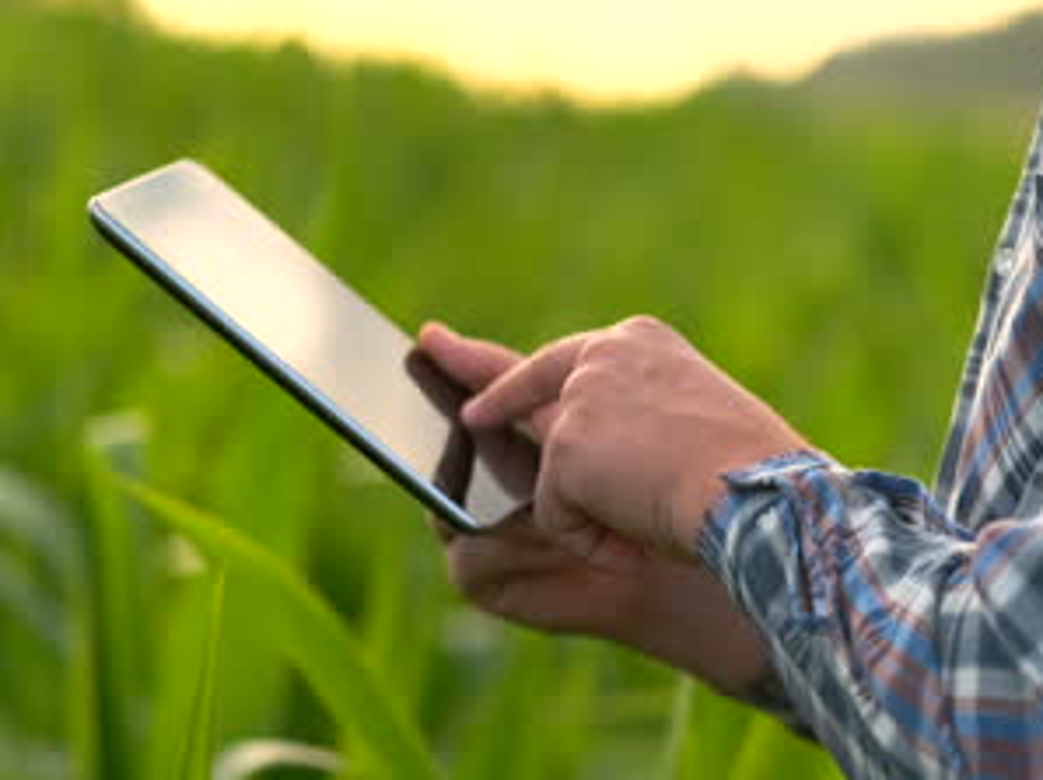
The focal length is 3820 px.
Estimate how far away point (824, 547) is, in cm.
147.8
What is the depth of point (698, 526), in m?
1.521
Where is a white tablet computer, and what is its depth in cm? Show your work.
Position in the image: (306, 334)
Endpoints: (127, 183), (509, 512)
Apparent size = sqrt((509 - 127)^2 + (512 - 183)^2) = 504 px
Actual size: about 23.1 cm
Depth = focal length * actual size / apparent size = 3820 * 23.1 / 504 = 175.1 cm
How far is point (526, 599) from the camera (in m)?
1.829
